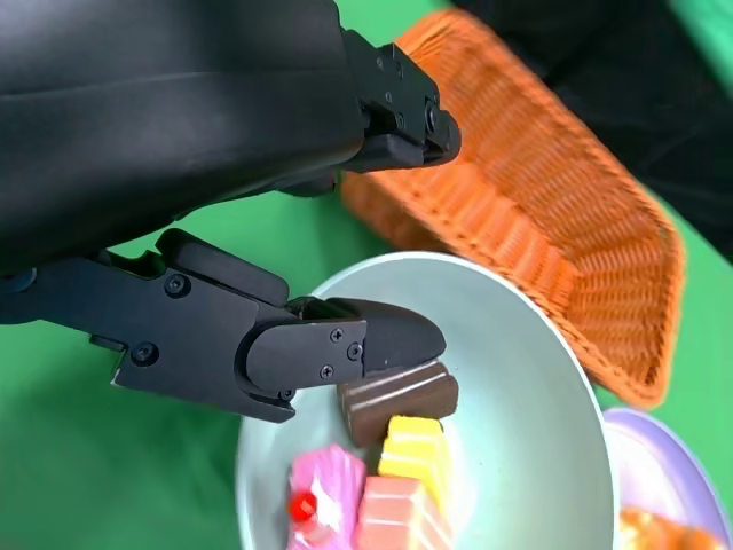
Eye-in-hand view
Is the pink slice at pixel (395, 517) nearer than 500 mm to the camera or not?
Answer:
yes
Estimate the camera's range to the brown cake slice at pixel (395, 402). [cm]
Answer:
About 24.9 cm from the camera.
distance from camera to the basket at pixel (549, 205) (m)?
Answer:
Close to 0.411 m.
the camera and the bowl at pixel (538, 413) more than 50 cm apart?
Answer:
no
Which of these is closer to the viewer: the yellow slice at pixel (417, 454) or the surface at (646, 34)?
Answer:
The yellow slice at pixel (417, 454), I think.
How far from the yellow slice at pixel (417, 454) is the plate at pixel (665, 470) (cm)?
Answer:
approx 27.7 cm
